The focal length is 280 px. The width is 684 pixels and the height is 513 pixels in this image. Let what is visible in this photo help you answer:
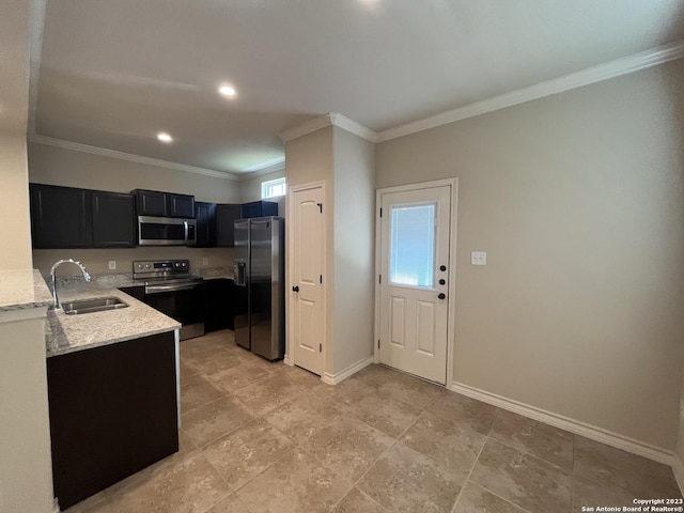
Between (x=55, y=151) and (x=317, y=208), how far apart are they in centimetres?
355

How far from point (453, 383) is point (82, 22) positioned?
12.7ft

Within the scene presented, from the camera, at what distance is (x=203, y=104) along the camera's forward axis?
2584 mm

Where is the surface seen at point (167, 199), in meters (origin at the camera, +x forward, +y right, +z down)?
(4.18, -2.61, -0.85)

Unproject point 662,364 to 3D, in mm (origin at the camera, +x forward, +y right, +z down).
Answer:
(1902, 2171, 736)

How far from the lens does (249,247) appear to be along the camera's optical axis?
3.65 meters

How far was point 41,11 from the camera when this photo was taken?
1498 millimetres

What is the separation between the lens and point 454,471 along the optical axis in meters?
1.82

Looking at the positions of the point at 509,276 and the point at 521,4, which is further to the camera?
the point at 509,276

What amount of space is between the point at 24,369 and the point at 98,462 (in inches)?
29.5

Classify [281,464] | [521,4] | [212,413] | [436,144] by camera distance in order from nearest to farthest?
[521,4] → [281,464] → [212,413] → [436,144]

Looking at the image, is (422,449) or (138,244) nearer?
(422,449)

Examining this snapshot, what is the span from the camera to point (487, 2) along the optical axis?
1495 millimetres

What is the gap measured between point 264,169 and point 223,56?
9.67 ft

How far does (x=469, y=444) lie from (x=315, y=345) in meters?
1.66

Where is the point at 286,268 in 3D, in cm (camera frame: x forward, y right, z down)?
(337, -66, 15)

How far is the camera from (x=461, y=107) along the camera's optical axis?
2.62 metres

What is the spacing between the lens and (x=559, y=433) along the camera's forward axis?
2186 mm

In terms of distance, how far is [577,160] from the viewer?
2.15 meters

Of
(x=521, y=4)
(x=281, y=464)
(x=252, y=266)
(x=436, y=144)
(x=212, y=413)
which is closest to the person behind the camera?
(x=521, y=4)

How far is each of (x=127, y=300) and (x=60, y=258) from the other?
1.94 m

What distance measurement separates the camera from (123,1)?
147 centimetres

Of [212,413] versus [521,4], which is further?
[212,413]
